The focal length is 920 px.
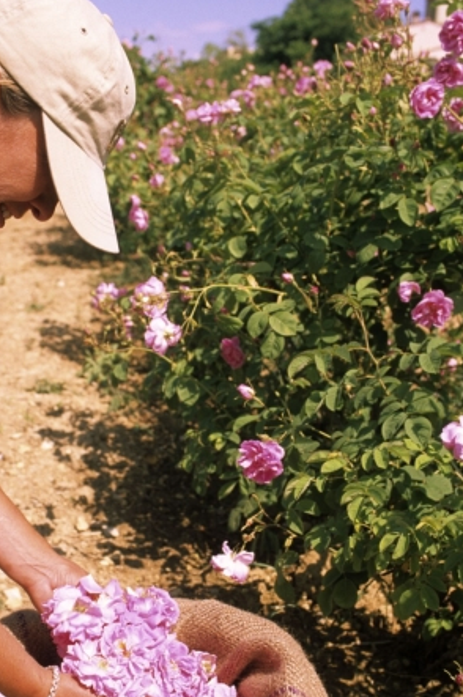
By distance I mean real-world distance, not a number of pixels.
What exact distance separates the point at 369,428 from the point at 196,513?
123cm

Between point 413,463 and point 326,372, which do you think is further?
point 326,372

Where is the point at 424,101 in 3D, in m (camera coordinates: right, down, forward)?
(0.45, -0.57, 2.17)

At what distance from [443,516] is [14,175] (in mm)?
1034

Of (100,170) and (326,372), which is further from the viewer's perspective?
(326,372)

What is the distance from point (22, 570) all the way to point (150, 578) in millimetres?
976

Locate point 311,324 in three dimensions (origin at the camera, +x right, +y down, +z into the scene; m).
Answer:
(0.21, -0.06, 2.41)

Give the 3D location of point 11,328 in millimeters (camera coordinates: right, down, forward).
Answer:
(-1145, -107, 4776)

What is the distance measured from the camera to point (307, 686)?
173cm

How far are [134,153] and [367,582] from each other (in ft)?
11.1

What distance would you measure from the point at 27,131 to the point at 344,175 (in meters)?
1.19

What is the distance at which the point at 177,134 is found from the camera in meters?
4.07

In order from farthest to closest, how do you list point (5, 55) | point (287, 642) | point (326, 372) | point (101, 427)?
point (101, 427), point (326, 372), point (287, 642), point (5, 55)

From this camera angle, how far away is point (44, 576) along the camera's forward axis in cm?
190

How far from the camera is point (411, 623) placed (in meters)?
2.53

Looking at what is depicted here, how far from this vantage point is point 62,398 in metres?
3.94

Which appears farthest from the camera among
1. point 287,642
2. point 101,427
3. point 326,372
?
point 101,427

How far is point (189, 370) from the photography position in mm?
2587

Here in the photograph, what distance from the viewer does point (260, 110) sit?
14.2 ft

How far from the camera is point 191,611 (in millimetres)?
1996

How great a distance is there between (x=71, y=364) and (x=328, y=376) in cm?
221

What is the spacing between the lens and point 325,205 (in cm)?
240
